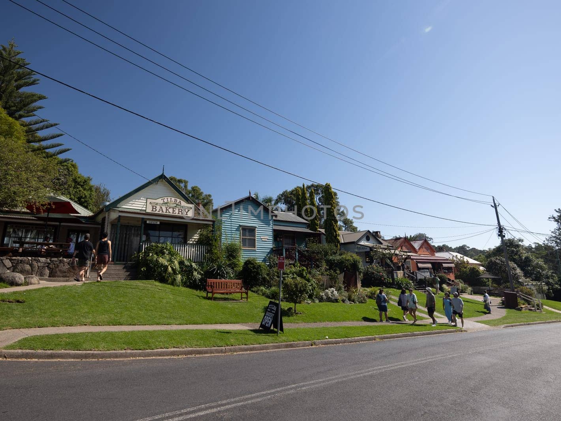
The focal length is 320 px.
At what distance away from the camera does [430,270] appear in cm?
3923

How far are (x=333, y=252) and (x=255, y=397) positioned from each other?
22.9 meters

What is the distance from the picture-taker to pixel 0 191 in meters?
14.1

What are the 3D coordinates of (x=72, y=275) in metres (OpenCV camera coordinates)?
(-9.36, 2.92, 14.31)

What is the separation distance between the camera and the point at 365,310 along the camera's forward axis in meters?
18.0

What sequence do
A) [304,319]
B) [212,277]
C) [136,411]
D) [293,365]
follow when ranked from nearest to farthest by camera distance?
1. [136,411]
2. [293,365]
3. [304,319]
4. [212,277]

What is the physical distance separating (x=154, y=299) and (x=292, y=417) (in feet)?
32.4

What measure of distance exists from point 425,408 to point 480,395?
1408 mm

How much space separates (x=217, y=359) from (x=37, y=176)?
47.7 ft

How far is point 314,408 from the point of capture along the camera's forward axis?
175 inches

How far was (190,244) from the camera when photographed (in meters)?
19.7

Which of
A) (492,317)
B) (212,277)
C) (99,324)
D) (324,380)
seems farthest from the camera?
(492,317)

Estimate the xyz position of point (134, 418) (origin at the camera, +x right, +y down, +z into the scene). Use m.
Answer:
(-1.78, 2.52, 3.89)

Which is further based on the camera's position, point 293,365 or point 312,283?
point 312,283

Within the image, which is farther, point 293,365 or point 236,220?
point 236,220

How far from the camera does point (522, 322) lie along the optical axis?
774 inches

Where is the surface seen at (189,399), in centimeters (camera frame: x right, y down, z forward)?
(-131, 271, 460)

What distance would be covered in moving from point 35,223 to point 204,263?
477 inches

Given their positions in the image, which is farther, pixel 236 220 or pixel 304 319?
pixel 236 220

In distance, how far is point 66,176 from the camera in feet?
96.2

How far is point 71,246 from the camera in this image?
1691 centimetres

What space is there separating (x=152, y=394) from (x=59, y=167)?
31565 millimetres

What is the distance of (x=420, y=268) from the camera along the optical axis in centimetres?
4068
